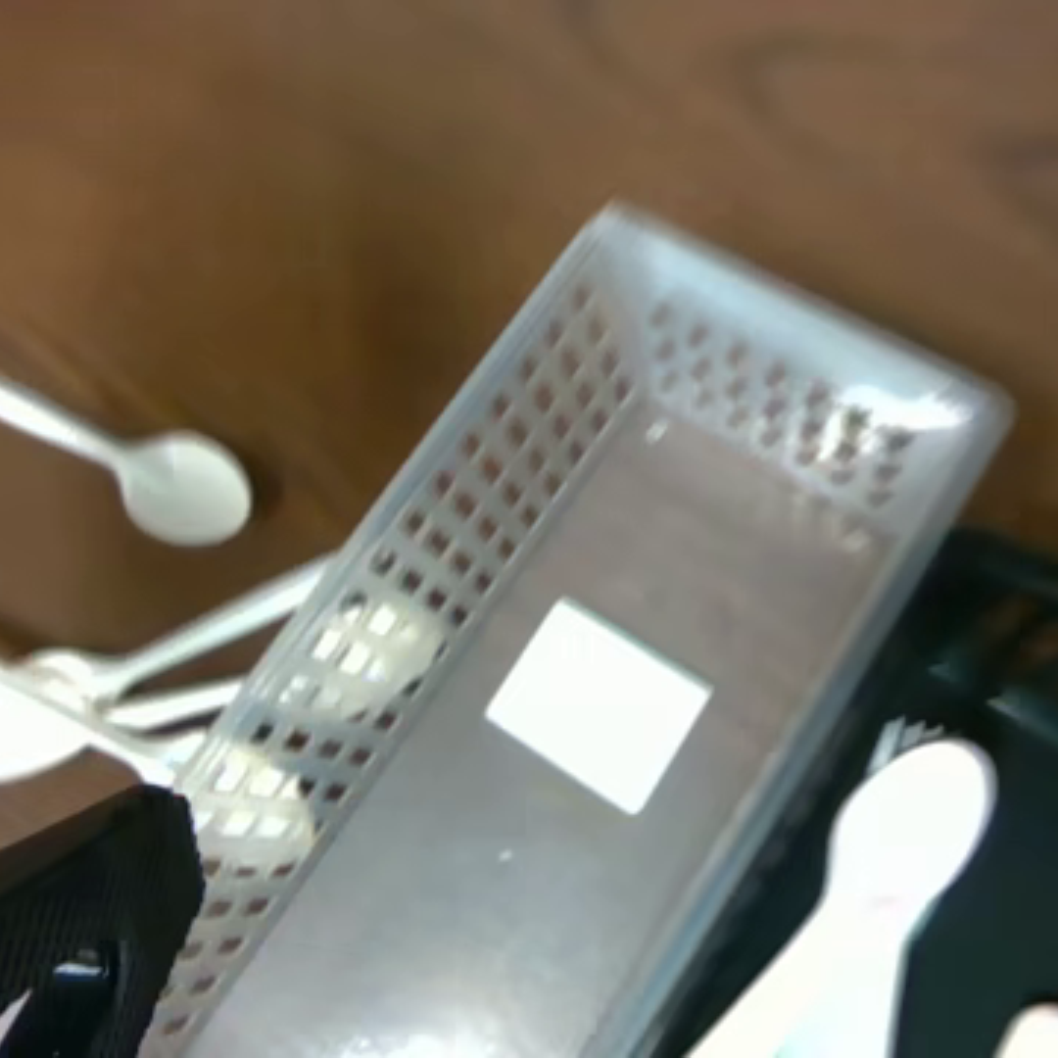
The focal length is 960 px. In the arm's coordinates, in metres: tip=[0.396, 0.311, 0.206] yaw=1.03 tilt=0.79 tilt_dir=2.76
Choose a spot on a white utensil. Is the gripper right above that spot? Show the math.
White utensil: at (177, 471)
Where the gripper would land: (744, 876)
Offset right in the picture ≈ -0.204 m
Offset up in the picture ≈ 0.140 m
Picture right, in the arm's axes = (cos(yaw), sin(yaw)) = (cos(1.03), sin(1.03)) = (0.515, 0.857)
Picture up, in the arm's axes = (-sin(yaw), cos(yaw)) = (-0.857, 0.515)
Move = offset right × picture right + offset up × picture up = -0.204 × (0.515, 0.857) + 0.140 × (-0.857, 0.515) = (-0.225, -0.103) m
Goal = tip + move = (0.396, 0.311) + (-0.225, -0.103) = (0.171, 0.208) m
Distance to move = √((-0.225)² + (-0.103)²) = 0.247 m
Lined up (within 0.02 m)? 0.247 ≥ 0.02, so no
